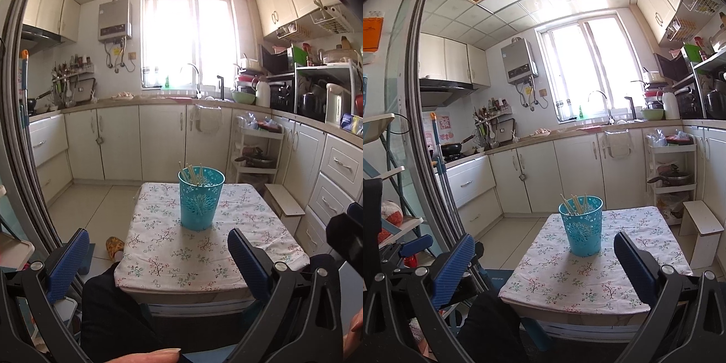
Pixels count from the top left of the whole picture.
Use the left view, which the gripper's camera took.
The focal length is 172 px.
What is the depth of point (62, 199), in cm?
139.6
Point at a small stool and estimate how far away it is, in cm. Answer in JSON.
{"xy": [284, 200], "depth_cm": 86.1}
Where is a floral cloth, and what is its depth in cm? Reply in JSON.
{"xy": [186, 256], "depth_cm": 39.9}
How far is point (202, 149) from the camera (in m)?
1.353
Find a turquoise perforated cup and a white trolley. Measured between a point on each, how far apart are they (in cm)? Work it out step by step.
Turquoise perforated cup: pixel (200, 200), depth ≈ 42.8 cm
White trolley: pixel (256, 170), depth ≈ 110.6 cm
Gap in the image plane ≈ 62.5 cm
Depth gap = 110.6 - 42.8 = 67.8 cm
Straight-line distance = √(gap in the image plane² + depth gap²) = √(62.5² + 67.8²) = 92.2 cm
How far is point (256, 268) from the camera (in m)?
0.070
